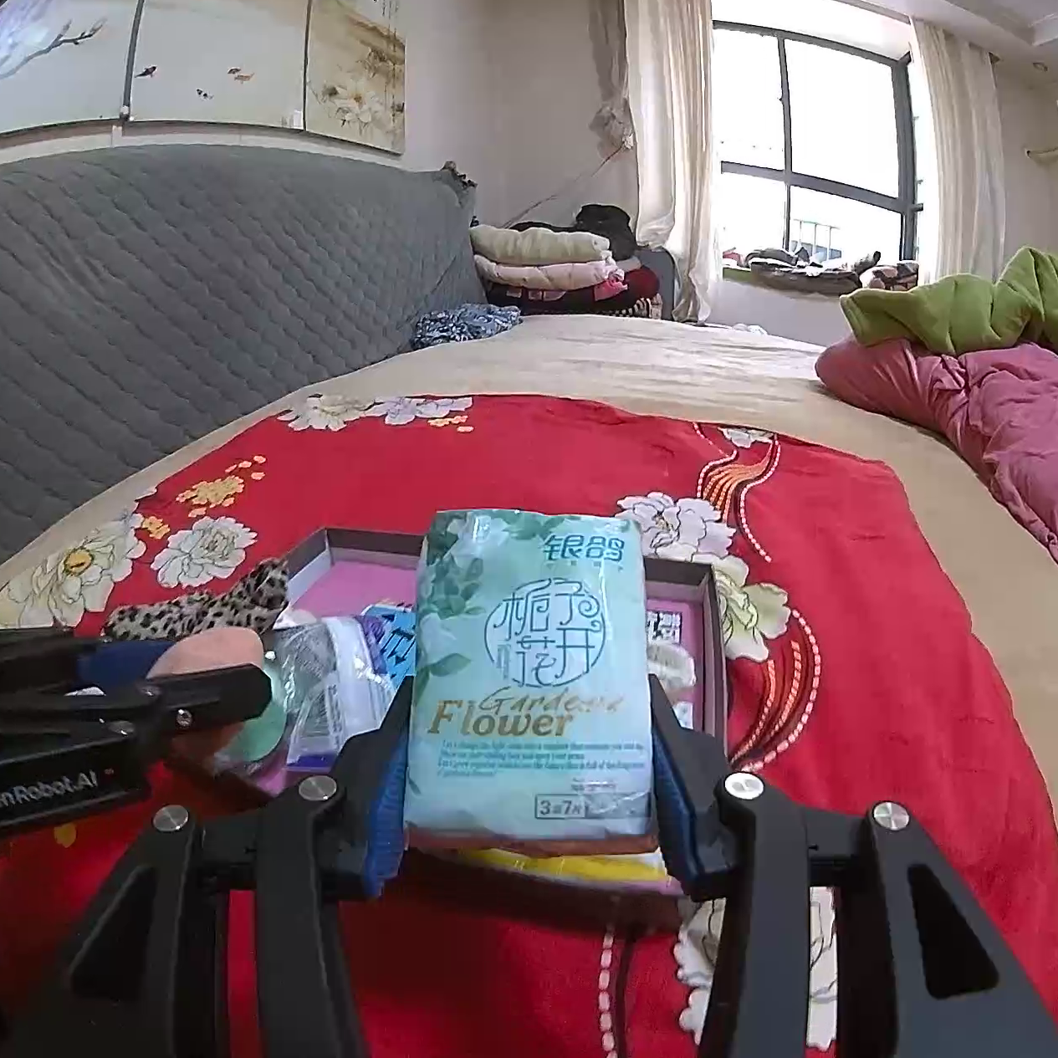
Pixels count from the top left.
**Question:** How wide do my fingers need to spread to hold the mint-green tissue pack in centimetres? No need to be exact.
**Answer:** 5

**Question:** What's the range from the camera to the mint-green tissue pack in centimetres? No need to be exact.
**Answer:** 10

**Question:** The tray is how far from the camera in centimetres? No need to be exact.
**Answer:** 27

